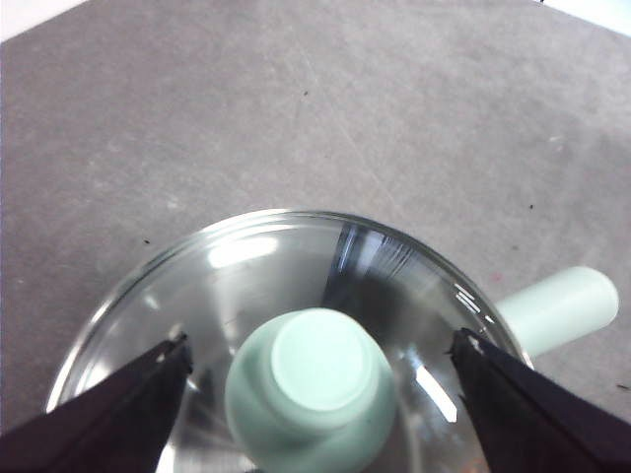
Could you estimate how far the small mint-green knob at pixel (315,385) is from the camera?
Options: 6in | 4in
4in
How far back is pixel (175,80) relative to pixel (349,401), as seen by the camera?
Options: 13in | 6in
13in
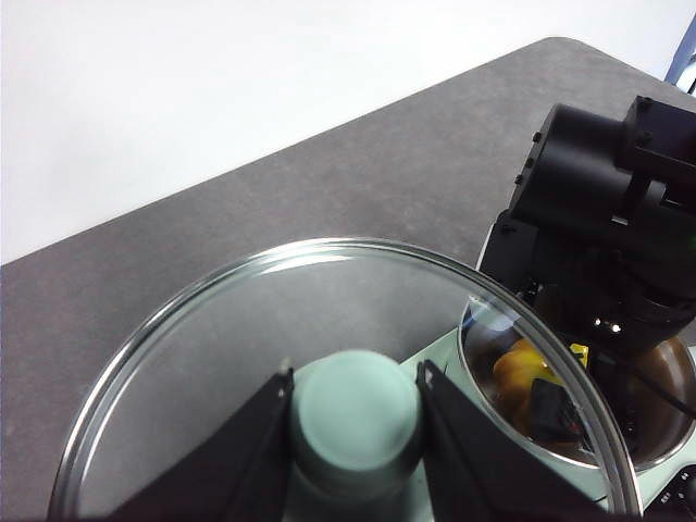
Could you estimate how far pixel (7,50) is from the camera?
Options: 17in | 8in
17in
